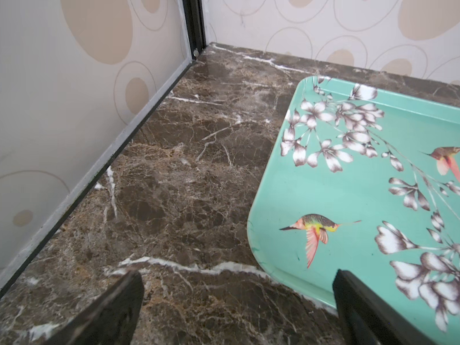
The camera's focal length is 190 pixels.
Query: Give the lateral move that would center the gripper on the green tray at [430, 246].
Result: 7.3in right
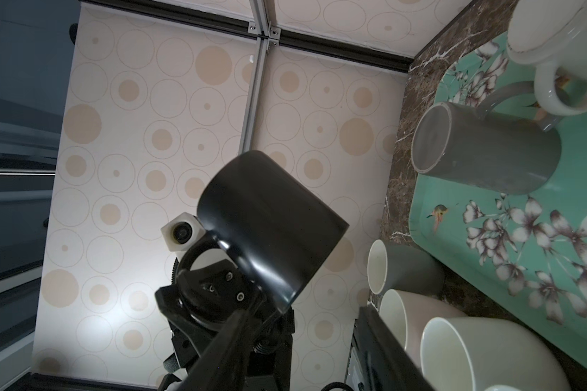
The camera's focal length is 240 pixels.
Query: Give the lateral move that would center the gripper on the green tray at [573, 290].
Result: 9.3in right
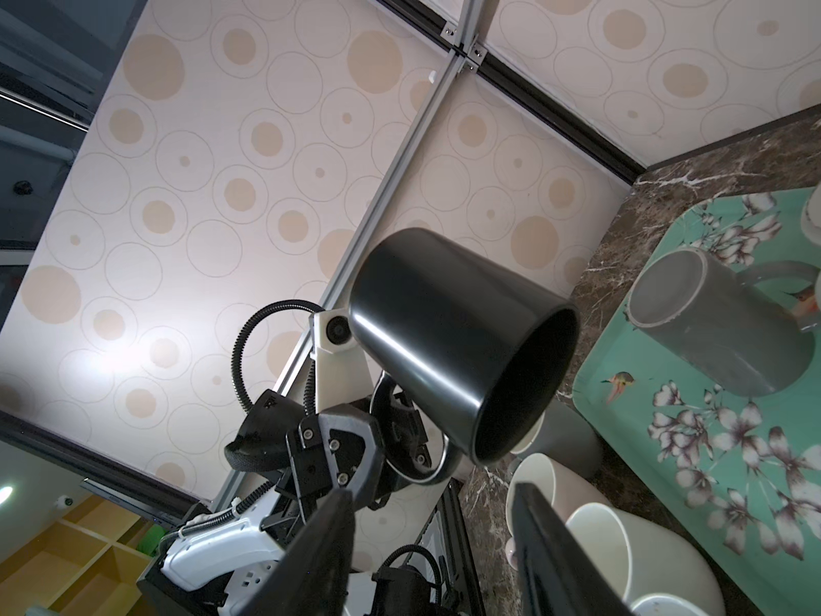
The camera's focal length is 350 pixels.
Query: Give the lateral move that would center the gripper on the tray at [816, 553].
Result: 9.8in right
